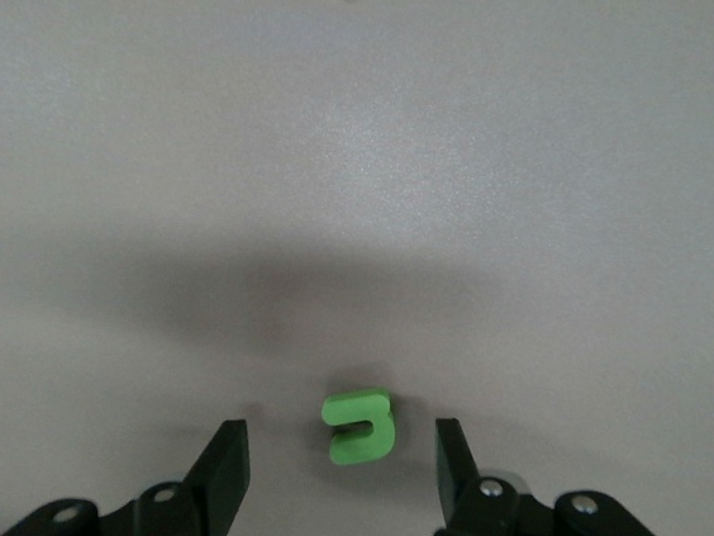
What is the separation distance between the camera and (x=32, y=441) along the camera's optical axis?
0.182 meters

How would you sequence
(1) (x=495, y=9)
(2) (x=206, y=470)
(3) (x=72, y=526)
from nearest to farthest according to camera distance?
(3) (x=72, y=526)
(2) (x=206, y=470)
(1) (x=495, y=9)

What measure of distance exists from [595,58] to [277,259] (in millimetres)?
130

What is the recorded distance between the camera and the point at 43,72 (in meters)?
0.170

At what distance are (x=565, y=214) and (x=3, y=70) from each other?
20.1cm

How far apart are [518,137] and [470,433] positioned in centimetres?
10.7

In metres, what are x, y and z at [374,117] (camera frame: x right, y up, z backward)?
(0.006, 0.052, -0.168)

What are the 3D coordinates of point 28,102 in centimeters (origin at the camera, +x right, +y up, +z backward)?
(-11.4, 5.8, -17.1)

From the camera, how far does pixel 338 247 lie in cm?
17.3

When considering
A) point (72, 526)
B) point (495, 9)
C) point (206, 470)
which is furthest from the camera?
point (495, 9)

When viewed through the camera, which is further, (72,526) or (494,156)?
(494,156)

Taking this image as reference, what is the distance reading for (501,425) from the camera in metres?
0.177

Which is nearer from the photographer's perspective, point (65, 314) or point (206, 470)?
point (206, 470)

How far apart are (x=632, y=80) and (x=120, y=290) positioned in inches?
7.64

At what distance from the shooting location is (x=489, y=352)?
0.572 feet

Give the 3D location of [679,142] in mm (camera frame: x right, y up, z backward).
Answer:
(113, 44, -166)

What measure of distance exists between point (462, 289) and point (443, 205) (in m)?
0.030

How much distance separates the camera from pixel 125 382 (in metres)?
0.179

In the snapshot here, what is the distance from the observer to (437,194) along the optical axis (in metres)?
0.170

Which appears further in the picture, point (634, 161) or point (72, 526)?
point (634, 161)

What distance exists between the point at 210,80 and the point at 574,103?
0.126m

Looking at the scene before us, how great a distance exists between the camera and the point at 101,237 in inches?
6.87

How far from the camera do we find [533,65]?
0.165 metres
